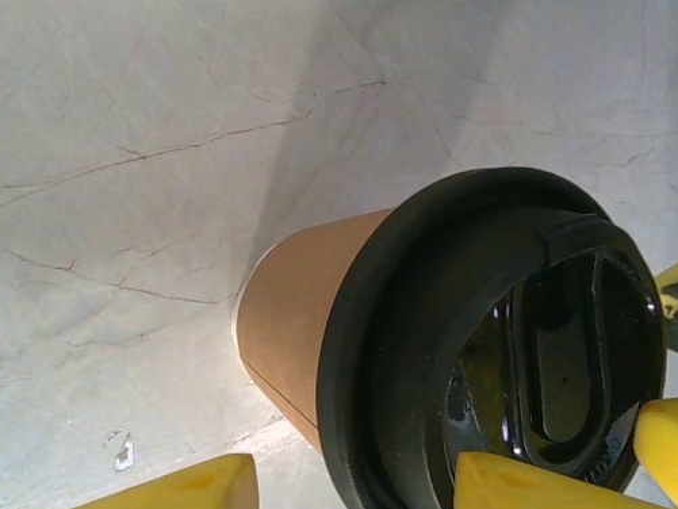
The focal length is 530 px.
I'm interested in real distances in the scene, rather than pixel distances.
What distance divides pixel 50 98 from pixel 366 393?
0.123 meters

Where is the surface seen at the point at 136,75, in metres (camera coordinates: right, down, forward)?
(-0.061, -0.053, 0.162)

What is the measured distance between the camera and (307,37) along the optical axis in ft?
0.628

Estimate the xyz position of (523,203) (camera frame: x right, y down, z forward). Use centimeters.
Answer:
(3.9, -1.1, 11.1)

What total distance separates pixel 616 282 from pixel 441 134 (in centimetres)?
12.8

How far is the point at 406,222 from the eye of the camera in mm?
99

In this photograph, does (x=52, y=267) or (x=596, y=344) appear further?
(x=52, y=267)

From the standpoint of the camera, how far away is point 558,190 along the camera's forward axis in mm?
113

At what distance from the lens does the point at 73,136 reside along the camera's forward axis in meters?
0.154

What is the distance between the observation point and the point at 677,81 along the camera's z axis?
32.0cm

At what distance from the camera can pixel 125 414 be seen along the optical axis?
0.535 ft

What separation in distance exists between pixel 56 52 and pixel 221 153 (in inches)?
2.09

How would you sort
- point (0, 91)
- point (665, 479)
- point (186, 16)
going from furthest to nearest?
1. point (186, 16)
2. point (0, 91)
3. point (665, 479)

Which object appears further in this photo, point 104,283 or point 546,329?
point 104,283

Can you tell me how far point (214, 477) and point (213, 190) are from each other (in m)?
0.113

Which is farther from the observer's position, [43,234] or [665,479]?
[43,234]

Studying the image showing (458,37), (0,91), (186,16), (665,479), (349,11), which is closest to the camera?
(665,479)

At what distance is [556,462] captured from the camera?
11.0 centimetres

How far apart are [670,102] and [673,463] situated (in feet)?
0.943

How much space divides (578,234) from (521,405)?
36mm

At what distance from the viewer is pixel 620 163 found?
293 millimetres

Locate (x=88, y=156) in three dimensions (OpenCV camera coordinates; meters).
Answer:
(-0.072, -0.028, 0.156)

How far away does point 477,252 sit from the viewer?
0.306 feet
